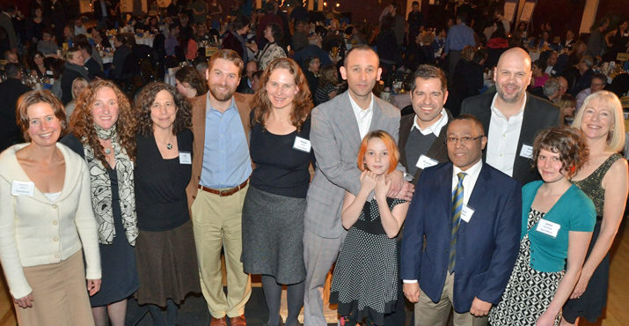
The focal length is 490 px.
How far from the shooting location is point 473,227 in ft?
8.19

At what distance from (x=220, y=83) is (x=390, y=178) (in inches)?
48.1

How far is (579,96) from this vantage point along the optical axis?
6207 millimetres

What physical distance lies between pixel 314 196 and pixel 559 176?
1336 millimetres

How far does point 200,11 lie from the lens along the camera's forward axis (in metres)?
14.1

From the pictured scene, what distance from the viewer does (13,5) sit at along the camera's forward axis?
1342 cm

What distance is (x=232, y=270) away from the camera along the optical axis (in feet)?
10.9

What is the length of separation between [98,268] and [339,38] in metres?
8.07

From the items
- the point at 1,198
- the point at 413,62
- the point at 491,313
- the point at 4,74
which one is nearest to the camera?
the point at 1,198

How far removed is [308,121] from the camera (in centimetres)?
296

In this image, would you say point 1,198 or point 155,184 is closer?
point 1,198

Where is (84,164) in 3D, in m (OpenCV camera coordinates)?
(-1.22, 0.01, 2.57)

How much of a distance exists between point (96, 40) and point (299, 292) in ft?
28.0

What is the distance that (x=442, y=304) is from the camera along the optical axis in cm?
276

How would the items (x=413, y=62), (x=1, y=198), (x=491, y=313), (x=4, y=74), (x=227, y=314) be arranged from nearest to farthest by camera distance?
1. (x=1, y=198)
2. (x=491, y=313)
3. (x=227, y=314)
4. (x=4, y=74)
5. (x=413, y=62)

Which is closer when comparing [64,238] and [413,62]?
[64,238]

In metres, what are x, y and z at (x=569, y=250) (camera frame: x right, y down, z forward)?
(1.31, 0.45, 2.49)

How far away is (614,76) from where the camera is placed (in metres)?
8.23

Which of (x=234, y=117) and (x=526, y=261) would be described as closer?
(x=526, y=261)

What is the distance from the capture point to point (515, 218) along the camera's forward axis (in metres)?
2.47

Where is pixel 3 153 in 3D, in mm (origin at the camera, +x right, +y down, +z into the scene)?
(-1536, -46, 2406)

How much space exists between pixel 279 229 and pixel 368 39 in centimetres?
1052

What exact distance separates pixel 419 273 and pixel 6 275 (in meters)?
2.14
